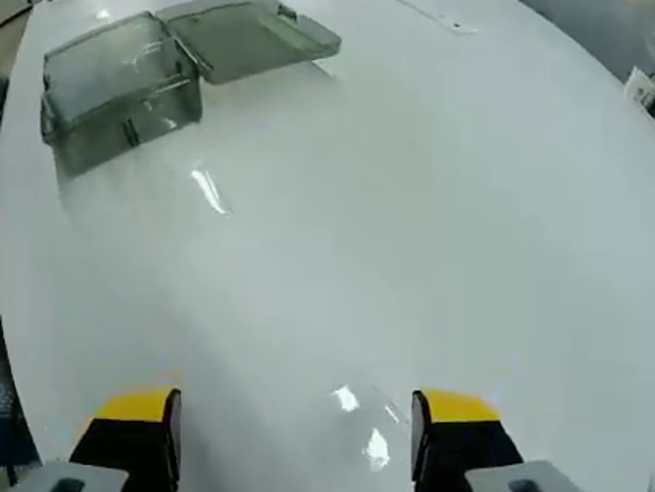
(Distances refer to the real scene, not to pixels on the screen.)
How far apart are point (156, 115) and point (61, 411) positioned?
0.645ft

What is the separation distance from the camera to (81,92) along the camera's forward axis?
18.6 centimetres

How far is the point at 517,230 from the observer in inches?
8.64

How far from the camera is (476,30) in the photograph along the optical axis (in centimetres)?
41.9

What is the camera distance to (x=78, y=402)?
124 millimetres

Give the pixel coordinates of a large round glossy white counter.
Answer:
[417,175]

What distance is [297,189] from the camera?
20.6 cm

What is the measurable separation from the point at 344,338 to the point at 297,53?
20.3 centimetres

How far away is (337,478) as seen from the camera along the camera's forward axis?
5.17 inches

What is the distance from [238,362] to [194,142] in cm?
15.4

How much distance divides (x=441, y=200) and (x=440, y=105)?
0.116m

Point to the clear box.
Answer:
(119, 91)

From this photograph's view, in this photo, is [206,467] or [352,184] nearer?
[206,467]

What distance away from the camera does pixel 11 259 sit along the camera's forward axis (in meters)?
0.150

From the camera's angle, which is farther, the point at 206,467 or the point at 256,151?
the point at 256,151

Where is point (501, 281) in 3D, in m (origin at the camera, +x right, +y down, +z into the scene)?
(0.114, 0.023, 0.196)

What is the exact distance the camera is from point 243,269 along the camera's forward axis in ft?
0.575

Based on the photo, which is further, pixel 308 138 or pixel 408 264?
pixel 308 138

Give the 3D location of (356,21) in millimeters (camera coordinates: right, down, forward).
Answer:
(44, -279, 350)
